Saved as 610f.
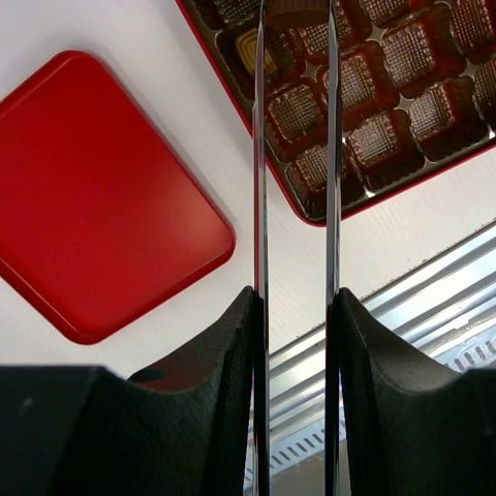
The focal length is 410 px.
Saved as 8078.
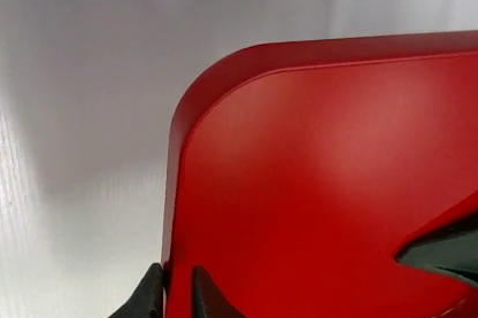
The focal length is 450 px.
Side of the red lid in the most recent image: right.
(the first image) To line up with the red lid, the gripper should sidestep left.
